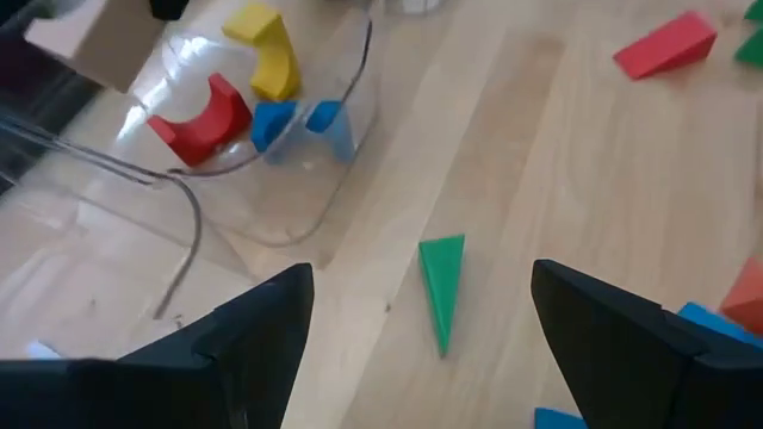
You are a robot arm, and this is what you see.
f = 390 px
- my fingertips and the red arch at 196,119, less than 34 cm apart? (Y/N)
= Y
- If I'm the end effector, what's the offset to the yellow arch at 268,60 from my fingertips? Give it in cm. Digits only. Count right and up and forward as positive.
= [-9.6, 6.8, 21.0]
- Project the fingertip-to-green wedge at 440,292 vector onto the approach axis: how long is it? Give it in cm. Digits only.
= 8.5
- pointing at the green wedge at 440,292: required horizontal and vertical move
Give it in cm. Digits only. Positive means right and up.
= [1.9, -5.3]
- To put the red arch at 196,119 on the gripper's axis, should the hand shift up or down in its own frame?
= up
